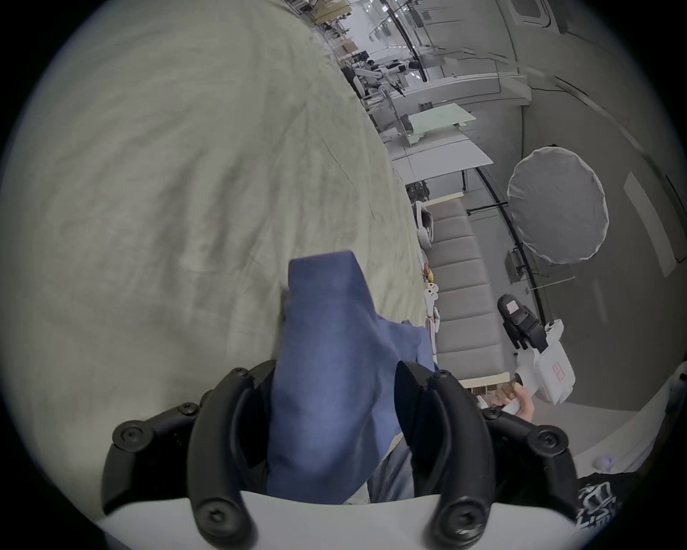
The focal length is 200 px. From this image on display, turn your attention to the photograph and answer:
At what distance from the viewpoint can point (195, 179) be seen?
2.85 inches

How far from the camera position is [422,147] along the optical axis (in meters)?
3.027

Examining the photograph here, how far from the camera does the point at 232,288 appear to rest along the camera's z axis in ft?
0.296

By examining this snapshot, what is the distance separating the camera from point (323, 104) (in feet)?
0.790

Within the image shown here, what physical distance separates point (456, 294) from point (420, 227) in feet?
1.347

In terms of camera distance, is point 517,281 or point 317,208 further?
point 517,281

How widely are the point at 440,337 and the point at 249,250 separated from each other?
3.463 ft

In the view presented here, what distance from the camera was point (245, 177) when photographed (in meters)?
0.102

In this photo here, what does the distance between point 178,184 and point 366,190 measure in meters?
0.304

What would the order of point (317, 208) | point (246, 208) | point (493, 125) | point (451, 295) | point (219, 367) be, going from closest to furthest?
point (219, 367) < point (246, 208) < point (317, 208) < point (451, 295) < point (493, 125)

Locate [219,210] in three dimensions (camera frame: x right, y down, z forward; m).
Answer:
(-0.062, -0.033, 0.086)

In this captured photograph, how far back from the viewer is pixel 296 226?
139 mm

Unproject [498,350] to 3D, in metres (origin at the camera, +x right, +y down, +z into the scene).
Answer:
(0.764, 0.365, 0.773)

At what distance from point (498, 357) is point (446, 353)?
0.276m

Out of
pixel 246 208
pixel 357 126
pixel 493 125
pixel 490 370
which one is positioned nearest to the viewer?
pixel 246 208

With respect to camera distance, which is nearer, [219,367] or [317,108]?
[219,367]

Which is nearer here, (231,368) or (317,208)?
(231,368)

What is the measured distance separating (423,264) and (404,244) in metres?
0.399

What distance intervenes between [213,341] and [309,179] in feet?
0.484

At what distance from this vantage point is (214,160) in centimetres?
8.1

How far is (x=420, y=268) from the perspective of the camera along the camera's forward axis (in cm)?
84.3

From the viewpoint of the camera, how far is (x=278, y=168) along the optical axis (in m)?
0.129

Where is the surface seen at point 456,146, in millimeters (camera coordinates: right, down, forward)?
(1897, -2169, 2615)
